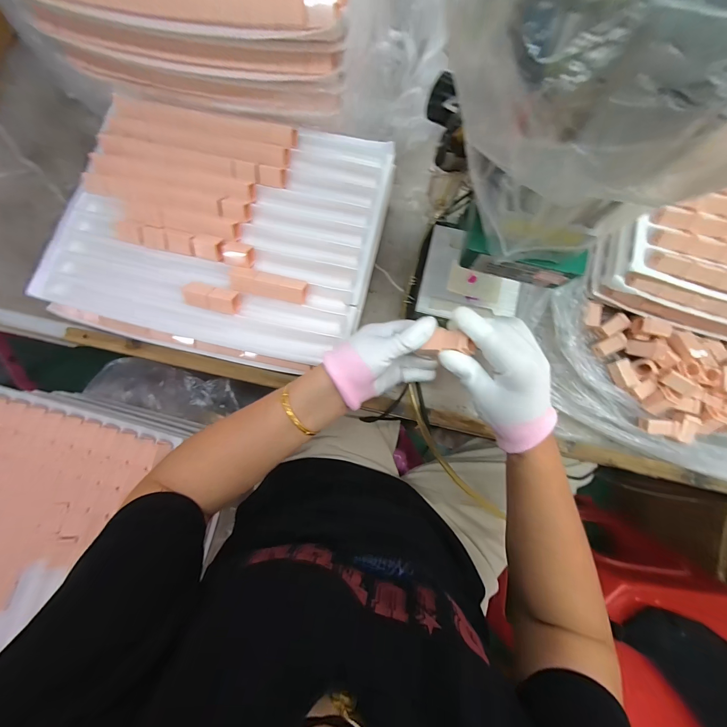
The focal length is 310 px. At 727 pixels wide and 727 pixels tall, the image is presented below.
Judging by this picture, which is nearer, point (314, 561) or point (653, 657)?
point (314, 561)

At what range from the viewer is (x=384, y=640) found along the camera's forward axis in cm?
22.7

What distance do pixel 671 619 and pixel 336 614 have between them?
63.3 cm

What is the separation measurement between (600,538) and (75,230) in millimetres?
1336

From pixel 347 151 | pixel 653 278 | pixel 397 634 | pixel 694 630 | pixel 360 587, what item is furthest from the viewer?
pixel 694 630

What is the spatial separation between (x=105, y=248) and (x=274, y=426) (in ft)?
1.109

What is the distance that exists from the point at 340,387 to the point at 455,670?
8.78 inches

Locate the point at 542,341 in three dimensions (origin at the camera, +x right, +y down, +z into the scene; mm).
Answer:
(249, -30, 431)

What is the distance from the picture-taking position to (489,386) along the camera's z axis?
271 mm

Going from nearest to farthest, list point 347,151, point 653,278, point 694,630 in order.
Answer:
point 653,278
point 347,151
point 694,630

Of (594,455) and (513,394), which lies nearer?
(513,394)

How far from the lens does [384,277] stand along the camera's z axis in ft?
1.472

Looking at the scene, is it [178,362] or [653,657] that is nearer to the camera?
[178,362]

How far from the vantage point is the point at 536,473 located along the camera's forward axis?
11.33 inches

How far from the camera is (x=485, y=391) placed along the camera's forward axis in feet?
0.900

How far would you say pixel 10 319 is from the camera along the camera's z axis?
1.636 feet

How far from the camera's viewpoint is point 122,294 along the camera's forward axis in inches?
15.67

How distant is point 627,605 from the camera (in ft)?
1.759

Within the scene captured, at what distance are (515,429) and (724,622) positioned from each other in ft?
2.326

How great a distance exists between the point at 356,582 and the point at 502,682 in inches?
4.83

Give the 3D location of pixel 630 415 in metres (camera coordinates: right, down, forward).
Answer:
(0.358, 0.070, 0.413)

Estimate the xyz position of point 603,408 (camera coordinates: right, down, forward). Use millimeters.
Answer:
(322, 60, 414)

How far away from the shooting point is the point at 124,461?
0.447m
